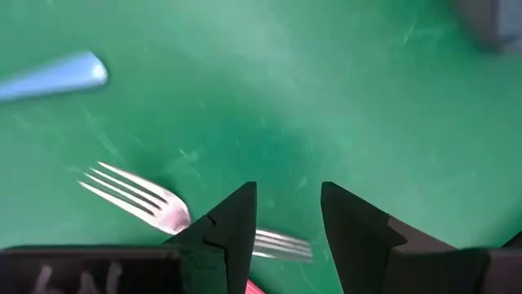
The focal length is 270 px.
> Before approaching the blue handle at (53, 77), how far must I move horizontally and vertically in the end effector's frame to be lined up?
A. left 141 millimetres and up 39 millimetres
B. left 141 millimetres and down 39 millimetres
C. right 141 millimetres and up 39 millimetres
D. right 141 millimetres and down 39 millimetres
A
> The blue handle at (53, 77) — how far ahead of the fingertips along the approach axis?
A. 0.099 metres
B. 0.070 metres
B
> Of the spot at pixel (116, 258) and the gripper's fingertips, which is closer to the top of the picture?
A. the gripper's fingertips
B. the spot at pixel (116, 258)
A
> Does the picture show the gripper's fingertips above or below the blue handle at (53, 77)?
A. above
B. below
B
